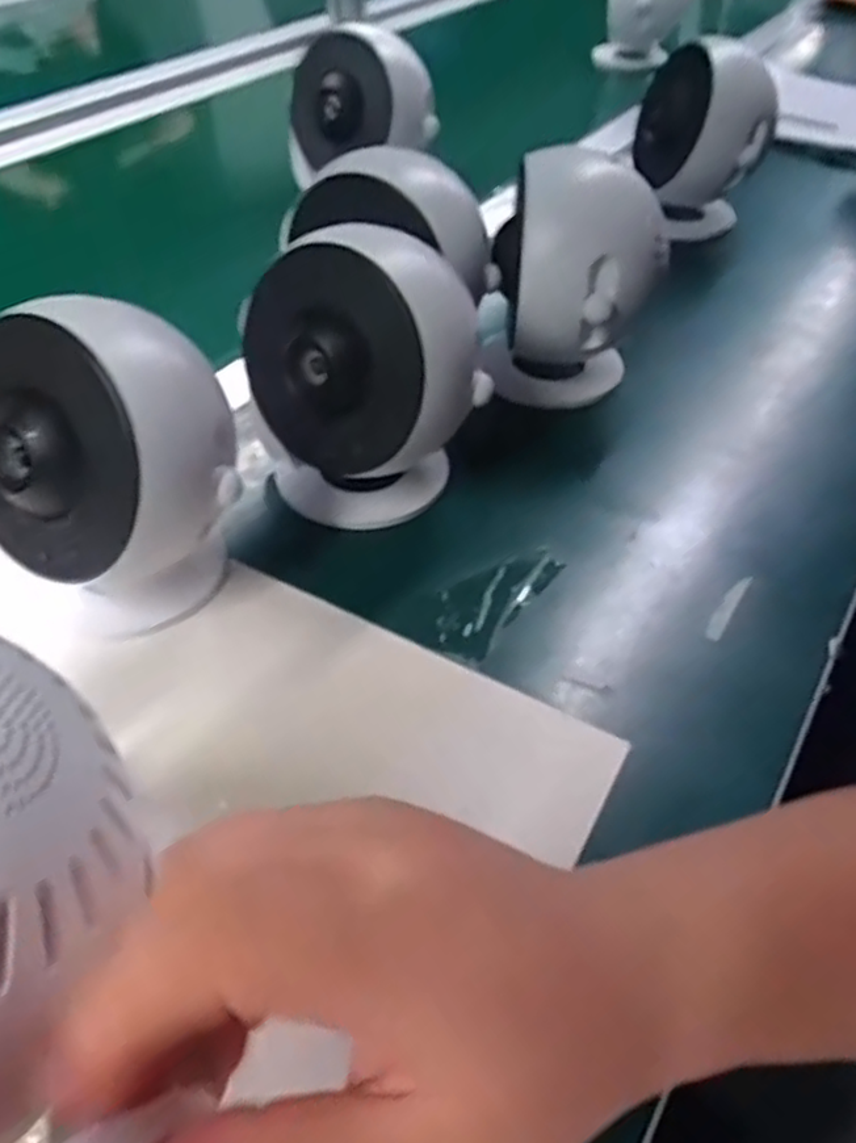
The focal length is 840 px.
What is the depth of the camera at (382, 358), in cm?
41.3
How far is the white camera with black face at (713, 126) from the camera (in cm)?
66.1
